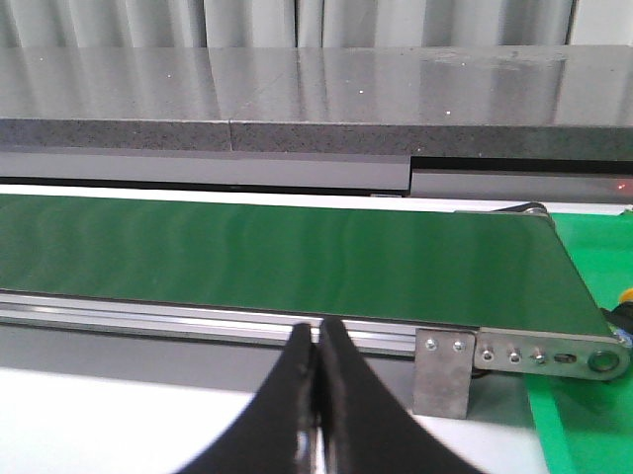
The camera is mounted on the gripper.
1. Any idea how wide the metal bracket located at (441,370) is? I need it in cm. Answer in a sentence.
The real-world width of the metal bracket located at (441,370) is close to 3.3 cm.
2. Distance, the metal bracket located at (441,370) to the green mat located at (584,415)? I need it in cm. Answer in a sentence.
Between the metal bracket located at (441,370) and the green mat located at (584,415), the distance is 9.9 cm.
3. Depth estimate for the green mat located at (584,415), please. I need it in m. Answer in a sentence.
The depth of the green mat located at (584,415) is 0.312 m.
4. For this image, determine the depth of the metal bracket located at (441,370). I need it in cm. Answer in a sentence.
Relative to the camera, the metal bracket located at (441,370) sits at a depth of 30.0 cm.
